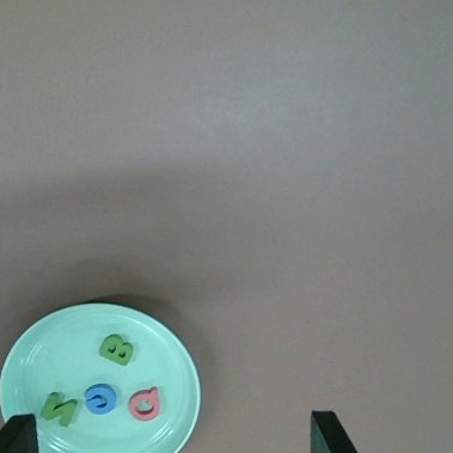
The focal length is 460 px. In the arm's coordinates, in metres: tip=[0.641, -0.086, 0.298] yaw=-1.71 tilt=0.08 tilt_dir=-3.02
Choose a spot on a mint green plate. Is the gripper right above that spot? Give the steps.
Mint green plate: pixel (112, 447)
Going straight down, the gripper lands at: (184, 253)
Error right in the picture ≈ -0.080 m
Error up in the picture ≈ -0.210 m
Picture right, in the arm's axes = (cos(yaw), sin(yaw)) = (cos(-1.71), sin(-1.71)) = (-0.139, -0.990)
Picture up, in the arm's axes = (-sin(yaw), cos(yaw)) = (0.990, -0.139)
Move = error right × picture right + error up × picture up = -0.080 × (-0.139, -0.990) + (-0.210) × (0.990, -0.139) = (-0.197, 0.108) m
Target = tip + move = (0.641, -0.086) + (-0.197, 0.108) = (0.444, 0.022) m
Length of the move = √((-0.197)² + 0.108²) = 0.225 m
Lined up (within 0.02 m)? 0.225 ≥ 0.02, so no
